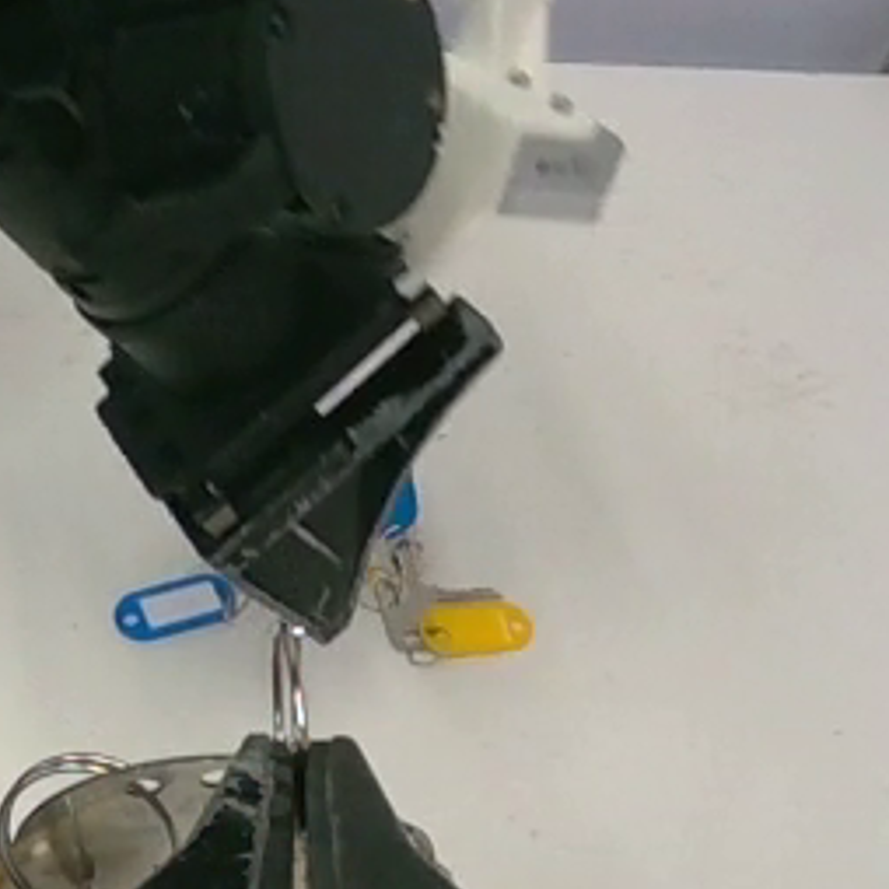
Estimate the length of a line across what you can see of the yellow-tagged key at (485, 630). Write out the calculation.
Physical span ~ 4.6 cm
Edge pixels: (421, 630), (533, 630)
Apparent span = 533 - 421 = 112 px
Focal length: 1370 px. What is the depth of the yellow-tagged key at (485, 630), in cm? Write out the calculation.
Distance from the camera = focal length * physical span / apparent span = 1370 * 4.6 / 112 = 56.3 cm
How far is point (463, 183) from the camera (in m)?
0.35
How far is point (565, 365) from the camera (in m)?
0.65
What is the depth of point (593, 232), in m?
0.71
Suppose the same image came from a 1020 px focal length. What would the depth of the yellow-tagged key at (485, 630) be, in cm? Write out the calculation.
Distance from the camera = focal length * physical span / apparent span = 1020 * 4.6 / 112 = 41.9 cm
